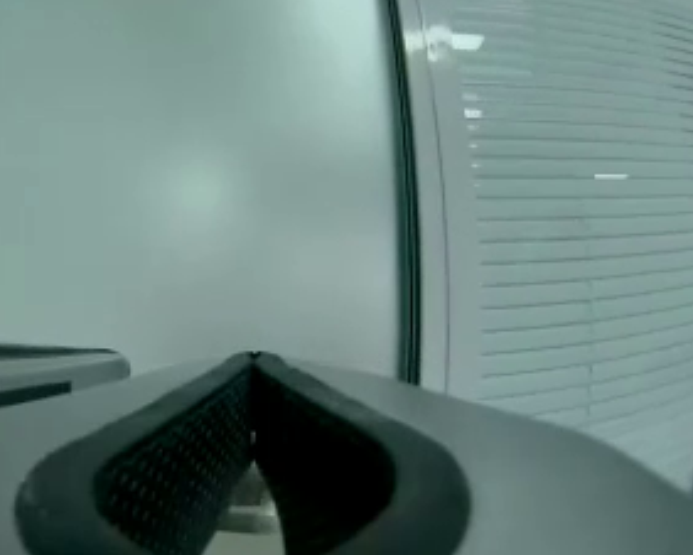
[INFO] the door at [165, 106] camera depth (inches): 14
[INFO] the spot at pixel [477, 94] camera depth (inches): 15
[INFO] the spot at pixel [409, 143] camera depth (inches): 15
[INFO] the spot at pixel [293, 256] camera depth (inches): 15
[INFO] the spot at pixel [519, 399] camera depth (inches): 15
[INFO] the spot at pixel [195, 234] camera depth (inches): 14
